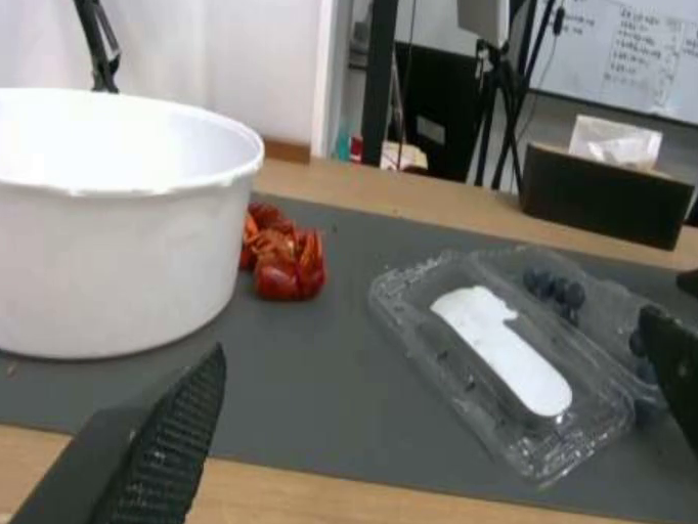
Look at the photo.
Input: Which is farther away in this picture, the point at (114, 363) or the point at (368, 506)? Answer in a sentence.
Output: Comparing the point at (114, 363) with the point at (368, 506), the object at greater depth is the point at (114, 363).
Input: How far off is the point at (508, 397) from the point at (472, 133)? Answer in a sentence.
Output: The estimated distance from the point at (508, 397) to the point at (472, 133) is 2.506m.
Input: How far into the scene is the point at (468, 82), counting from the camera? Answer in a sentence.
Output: From the viewpoint of this photo, the point at (468, 82) is 2.640m away.
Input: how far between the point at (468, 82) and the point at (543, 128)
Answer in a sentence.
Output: The real-world distance between the point at (468, 82) and the point at (543, 128) is approximately 0.473m.
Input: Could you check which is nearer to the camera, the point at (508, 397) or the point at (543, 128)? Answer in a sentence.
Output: Between the point at (508, 397) and the point at (543, 128), the one closer to the camera is the point at (508, 397).
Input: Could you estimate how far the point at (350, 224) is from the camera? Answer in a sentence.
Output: From the look of it, the point at (350, 224) is 0.590m from the camera.
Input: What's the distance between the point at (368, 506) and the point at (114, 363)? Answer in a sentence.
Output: The Euclidean distance from the point at (368, 506) to the point at (114, 363) measures 0.178m.
